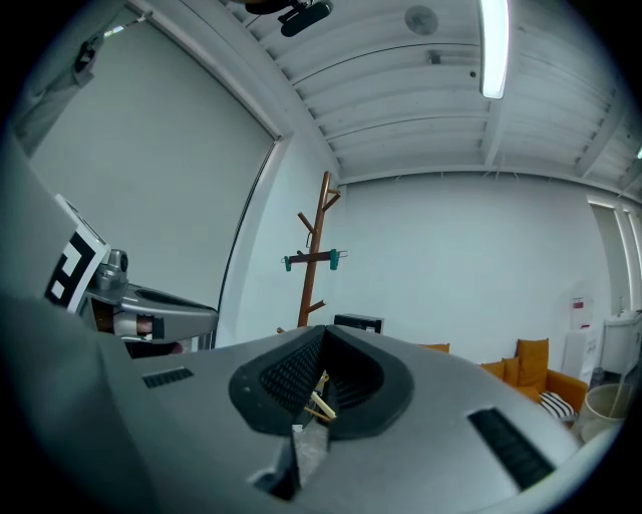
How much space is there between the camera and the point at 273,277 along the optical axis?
1059mm

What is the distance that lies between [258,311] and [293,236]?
2.166ft

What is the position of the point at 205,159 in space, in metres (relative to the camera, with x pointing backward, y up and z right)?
(-0.757, 0.633, -0.804)

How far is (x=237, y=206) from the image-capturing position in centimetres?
102.1

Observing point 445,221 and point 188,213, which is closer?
point 188,213

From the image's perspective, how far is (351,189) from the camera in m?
2.075

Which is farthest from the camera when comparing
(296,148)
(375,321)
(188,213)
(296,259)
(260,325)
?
(296,148)

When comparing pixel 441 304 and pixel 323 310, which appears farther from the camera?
pixel 323 310

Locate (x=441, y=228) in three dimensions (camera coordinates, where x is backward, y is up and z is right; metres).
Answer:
(-1.361, 0.267, 1.236)

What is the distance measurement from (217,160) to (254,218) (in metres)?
0.514

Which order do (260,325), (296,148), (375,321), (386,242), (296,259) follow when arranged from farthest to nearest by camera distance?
(386,242)
(296,148)
(375,321)
(260,325)
(296,259)

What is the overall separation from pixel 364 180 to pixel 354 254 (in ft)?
3.474

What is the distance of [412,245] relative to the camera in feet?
4.805

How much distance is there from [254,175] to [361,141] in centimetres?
132.2

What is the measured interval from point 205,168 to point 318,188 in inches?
46.11

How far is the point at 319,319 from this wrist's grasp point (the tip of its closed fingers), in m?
1.685

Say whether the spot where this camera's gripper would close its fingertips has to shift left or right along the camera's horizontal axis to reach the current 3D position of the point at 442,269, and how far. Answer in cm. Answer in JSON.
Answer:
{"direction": "right", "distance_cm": 114.7}

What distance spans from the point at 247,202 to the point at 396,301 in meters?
1.613

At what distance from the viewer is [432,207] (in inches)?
57.87

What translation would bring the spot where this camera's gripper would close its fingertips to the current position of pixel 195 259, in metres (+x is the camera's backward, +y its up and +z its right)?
(-0.655, 0.017, -0.791)

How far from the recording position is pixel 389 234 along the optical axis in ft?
5.336

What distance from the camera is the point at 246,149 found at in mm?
1032

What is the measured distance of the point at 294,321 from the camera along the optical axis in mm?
1268

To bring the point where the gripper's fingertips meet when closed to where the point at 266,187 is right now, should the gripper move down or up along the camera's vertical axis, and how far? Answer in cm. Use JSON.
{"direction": "up", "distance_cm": 56.9}

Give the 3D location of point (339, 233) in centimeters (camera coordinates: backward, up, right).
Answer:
(-192.4, 26.0, 18.6)

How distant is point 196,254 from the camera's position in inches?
30.22
